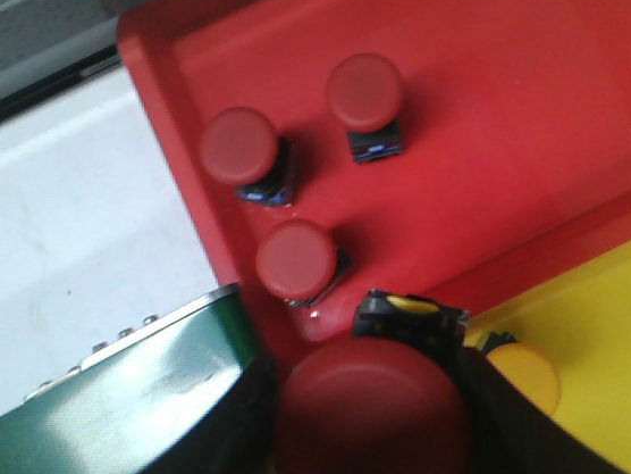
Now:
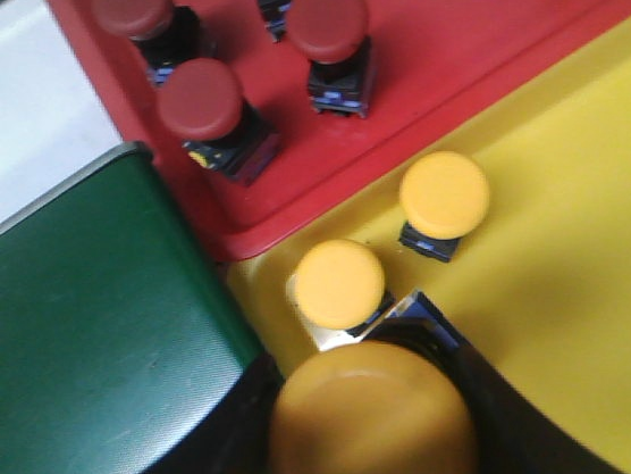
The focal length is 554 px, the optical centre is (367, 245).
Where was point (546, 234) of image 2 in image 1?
[599, 389]
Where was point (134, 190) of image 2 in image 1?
[228, 336]
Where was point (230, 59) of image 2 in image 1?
[312, 175]
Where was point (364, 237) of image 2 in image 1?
hidden
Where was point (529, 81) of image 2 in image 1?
[603, 251]
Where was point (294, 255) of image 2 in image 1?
hidden
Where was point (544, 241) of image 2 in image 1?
[596, 396]
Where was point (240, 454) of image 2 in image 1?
on the gripper
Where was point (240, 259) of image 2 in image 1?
hidden
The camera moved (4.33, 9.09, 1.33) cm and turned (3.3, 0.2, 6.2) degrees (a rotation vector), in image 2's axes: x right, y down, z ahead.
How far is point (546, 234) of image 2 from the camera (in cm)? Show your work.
Same point in image 1: (599, 389)
Lens distortion: small
With the camera's turn undone = (599, 389) rotated by (-3.3, -0.2, -6.2) degrees = (616, 397)
Shift in y = 397 - 234 = 163 px
Pixels from centre = 397 - 245 = 152 px
Depth = (focal length * move down - pixels from centre * move ahead) / shift = (554 * 9.09 - 152 * 1.33) / 163 = (5035.86 - 202.16) / 163 = 4833.7 / 163 = 29.7 cm
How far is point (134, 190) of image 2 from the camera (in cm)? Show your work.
Same point in image 1: (228, 336)
Lens distortion: small
With the camera's turn undone = (228, 336) rotated by (-3.3, -0.2, -6.2) degrees = (237, 384)
Shift in y = 384 - 190 = 194 px
Pixels from centre = 384 - 245 = 139 px
Depth = (focal length * move down - pixels from centre * move ahead) / shift = (554 * 9.09 - 139 * 1.33) / 194 = (5035.86 - 184.87) / 194 = 4850.99 / 194 = 25.0 cm
